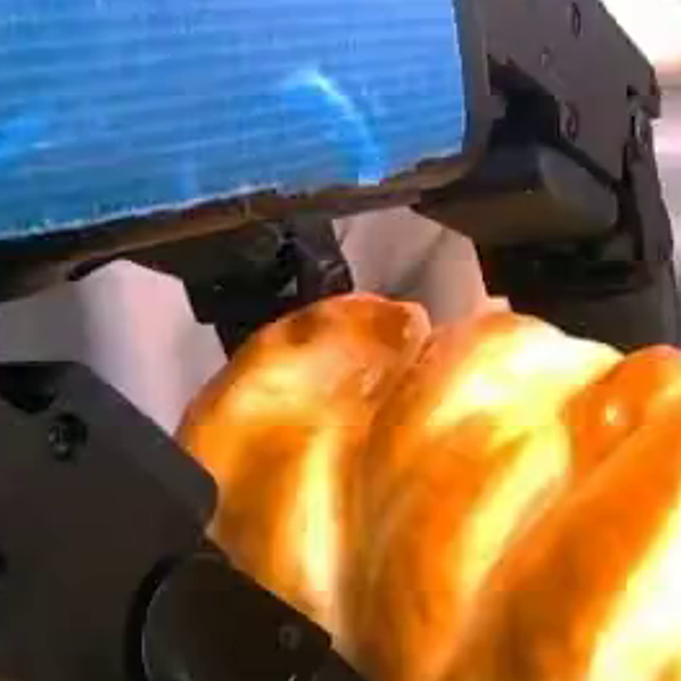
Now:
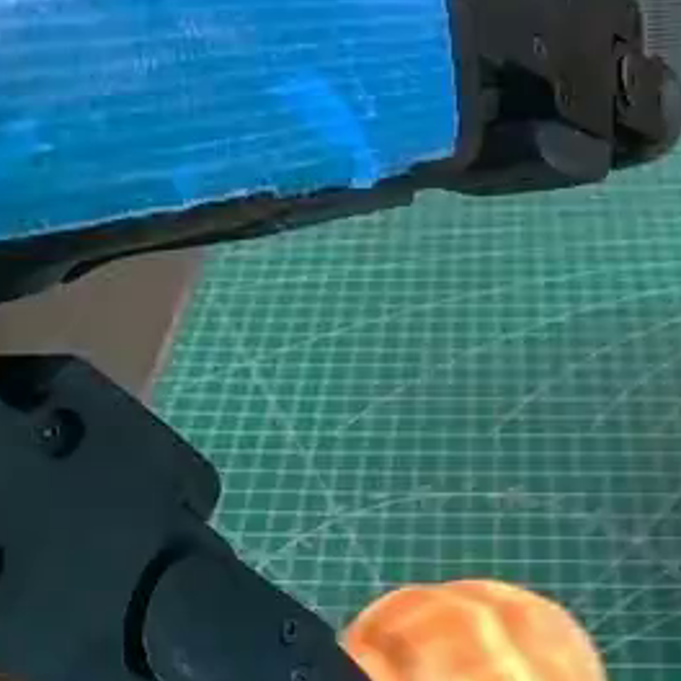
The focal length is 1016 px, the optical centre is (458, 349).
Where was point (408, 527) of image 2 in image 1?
out of view
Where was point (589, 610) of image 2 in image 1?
out of view
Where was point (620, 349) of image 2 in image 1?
out of view
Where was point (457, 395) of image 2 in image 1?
out of view
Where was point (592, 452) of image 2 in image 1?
out of view
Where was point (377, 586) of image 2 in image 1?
out of view
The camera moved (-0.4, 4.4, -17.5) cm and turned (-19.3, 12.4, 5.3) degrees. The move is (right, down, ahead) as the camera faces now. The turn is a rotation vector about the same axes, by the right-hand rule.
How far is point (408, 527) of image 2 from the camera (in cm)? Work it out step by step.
In image 1: out of view, so can't triangulate
Depth by eye ≈ 34.0 cm
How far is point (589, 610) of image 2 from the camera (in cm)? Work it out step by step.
In image 1: out of view, so can't triangulate
Depth by eye ≈ 31.4 cm
